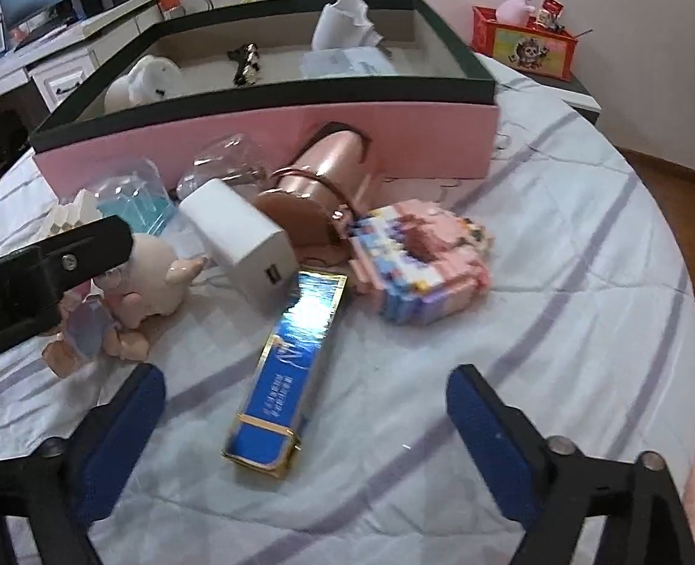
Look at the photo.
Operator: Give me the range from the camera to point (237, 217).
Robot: approximately 5.3 inches
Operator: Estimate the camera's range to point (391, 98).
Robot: approximately 6.4 inches
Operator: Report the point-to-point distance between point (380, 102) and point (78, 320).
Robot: approximately 6.4 inches
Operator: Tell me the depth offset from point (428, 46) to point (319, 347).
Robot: approximately -5.5 inches
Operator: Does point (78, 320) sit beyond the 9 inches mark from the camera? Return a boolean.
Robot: false
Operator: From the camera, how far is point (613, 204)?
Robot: approximately 7.2 inches
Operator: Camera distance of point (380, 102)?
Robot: approximately 6.4 inches
